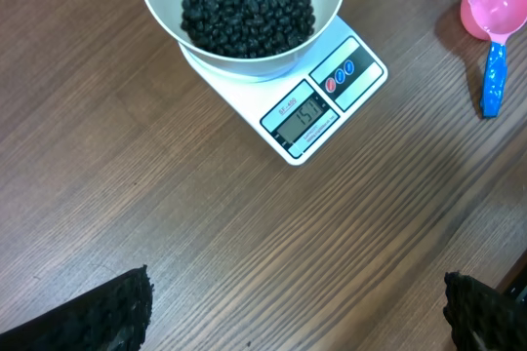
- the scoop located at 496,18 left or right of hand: Right
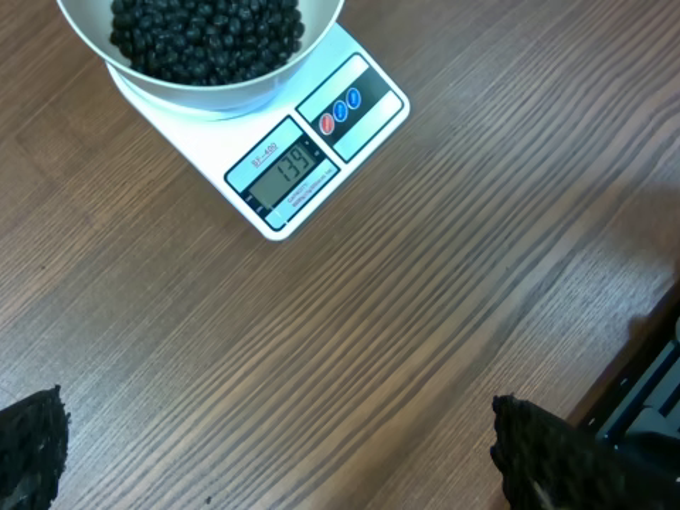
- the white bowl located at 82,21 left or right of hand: Left
